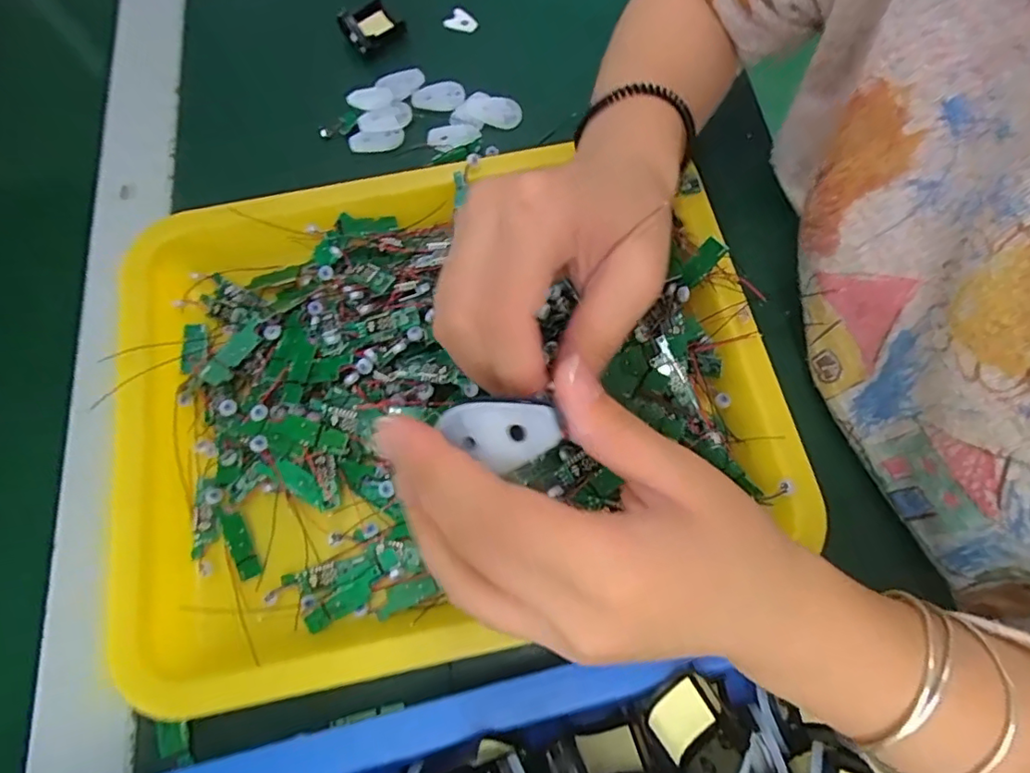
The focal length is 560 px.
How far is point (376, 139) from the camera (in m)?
0.370
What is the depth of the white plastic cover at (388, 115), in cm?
37.3
